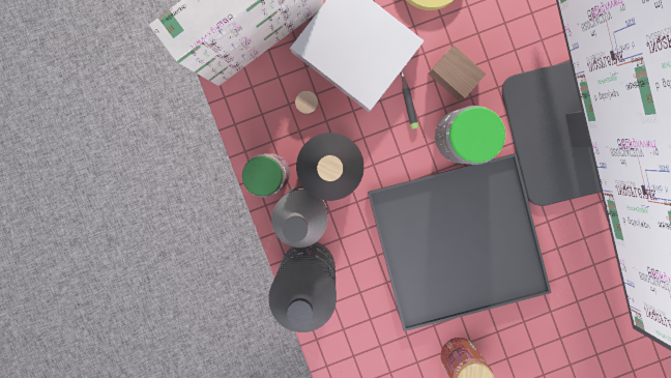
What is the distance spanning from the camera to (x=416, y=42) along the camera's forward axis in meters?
1.03

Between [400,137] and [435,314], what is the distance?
0.972ft

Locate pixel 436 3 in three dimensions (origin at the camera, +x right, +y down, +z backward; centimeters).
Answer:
(16.1, -29.6, -105.4)

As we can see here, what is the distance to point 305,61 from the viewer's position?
105.0 centimetres

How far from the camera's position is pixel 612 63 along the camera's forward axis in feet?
2.76

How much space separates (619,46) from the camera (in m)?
0.81

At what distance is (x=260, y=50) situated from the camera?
1.05 meters

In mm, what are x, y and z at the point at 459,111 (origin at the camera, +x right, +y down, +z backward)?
(181, -114, -974)

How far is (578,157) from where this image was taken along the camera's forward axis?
3.558 feet

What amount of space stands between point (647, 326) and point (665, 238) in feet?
0.60

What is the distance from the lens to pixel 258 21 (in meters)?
0.87

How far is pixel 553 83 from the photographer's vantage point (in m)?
1.08

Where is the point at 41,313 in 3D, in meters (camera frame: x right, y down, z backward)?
(-0.884, 0.373, -2.037)

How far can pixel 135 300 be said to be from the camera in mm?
2036

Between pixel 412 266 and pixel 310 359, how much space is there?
0.23 meters
